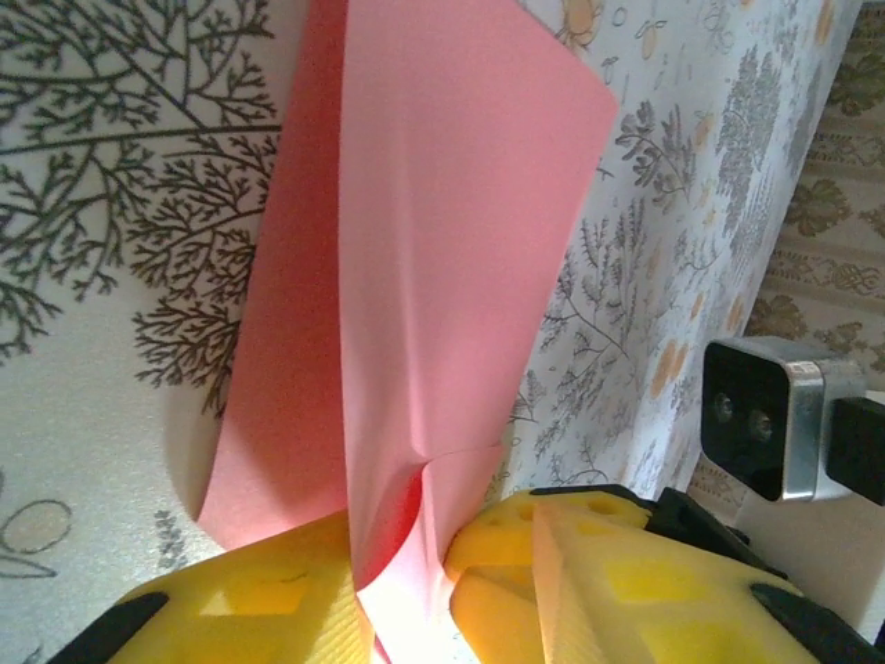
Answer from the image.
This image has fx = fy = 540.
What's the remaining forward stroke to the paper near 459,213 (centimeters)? 4.4
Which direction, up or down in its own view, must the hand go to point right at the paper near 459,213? up
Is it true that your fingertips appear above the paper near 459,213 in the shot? no
